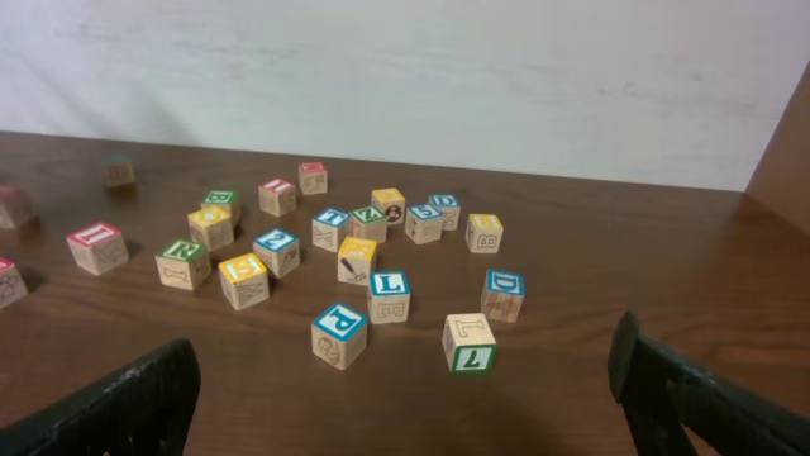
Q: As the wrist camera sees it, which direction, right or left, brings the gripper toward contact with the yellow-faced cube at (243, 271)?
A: Left
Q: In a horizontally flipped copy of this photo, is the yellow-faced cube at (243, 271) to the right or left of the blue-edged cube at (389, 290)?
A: Right
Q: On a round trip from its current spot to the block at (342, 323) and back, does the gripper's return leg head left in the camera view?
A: No
